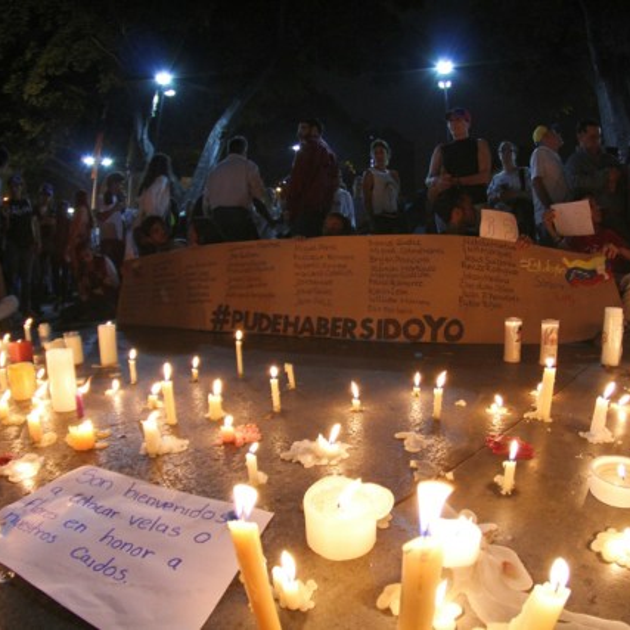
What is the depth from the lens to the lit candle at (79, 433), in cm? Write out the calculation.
Edge pixels: (84, 420), (84, 451)
Real size across the line of sight ~ 17.3 cm
Apparent size = 451 - 420 = 31 px
Focal length ~ 550 px
Depth = focal length * real size / apparent size = 550 * 17.3 / 31 = 306.9 cm
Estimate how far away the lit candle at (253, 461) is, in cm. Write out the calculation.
Edge pixels: (250, 444), (260, 486)
Real size across the line of sight ~ 19.5 cm
Apparent size = sqrt((260 - 250)**2 + (486 - 444)**2) = 43 px
Depth = focal length * real size / apparent size = 550 * 19.5 / 43 = 249.4 cm
